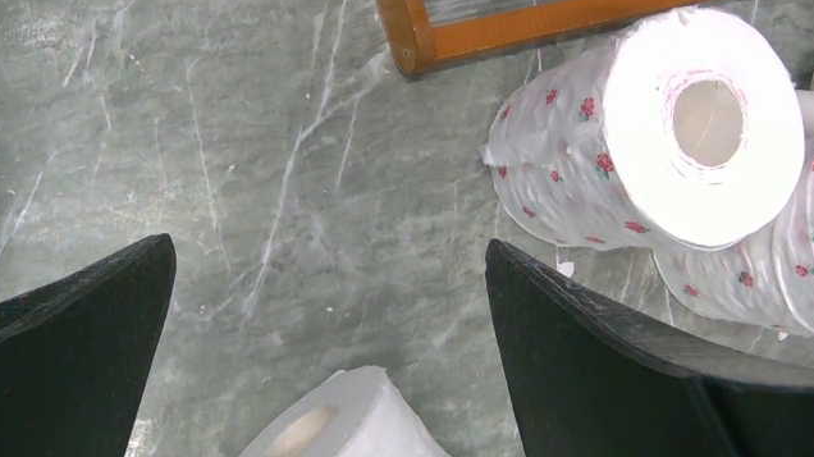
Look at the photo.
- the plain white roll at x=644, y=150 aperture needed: 4.0 in.
